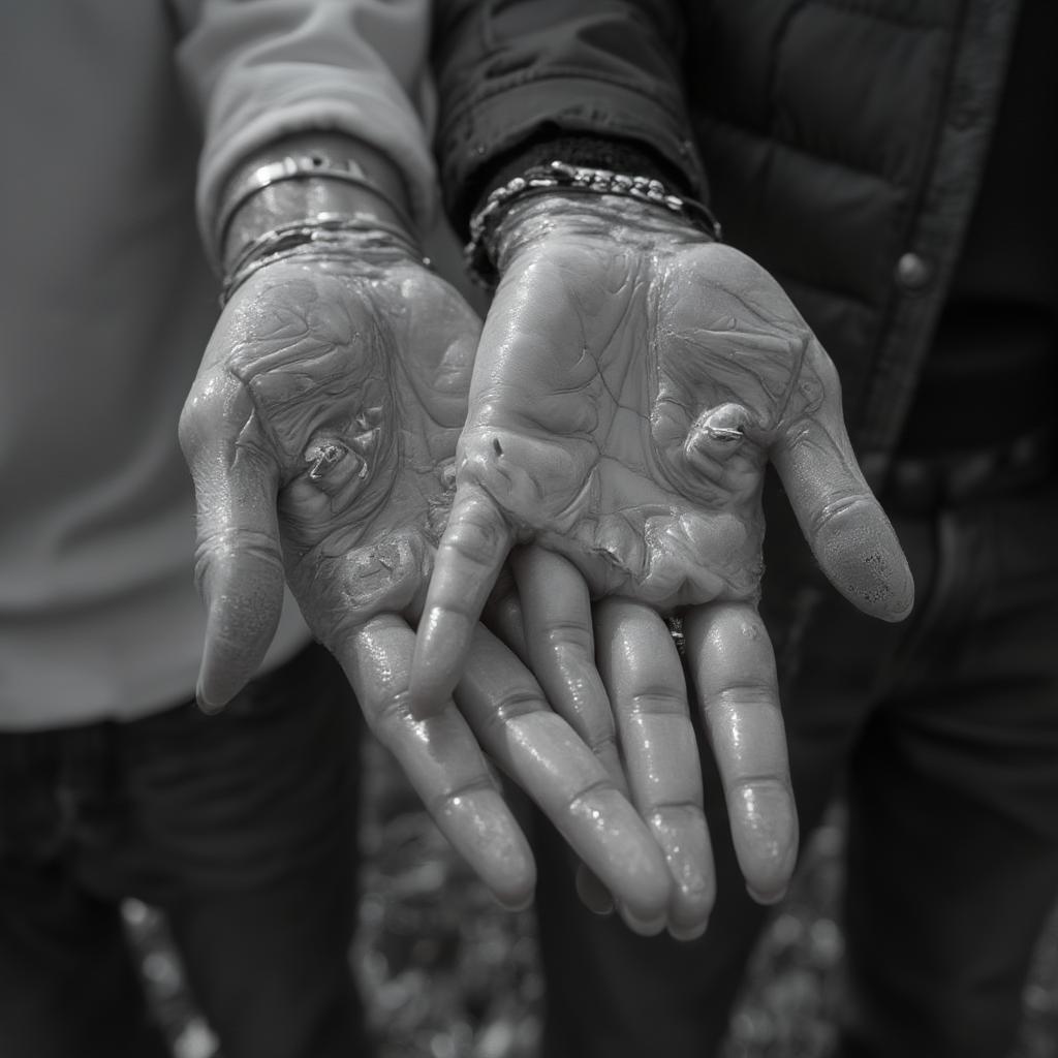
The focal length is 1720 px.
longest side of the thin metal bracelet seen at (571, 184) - 6.3 cm
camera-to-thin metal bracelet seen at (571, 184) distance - 45.4 cm
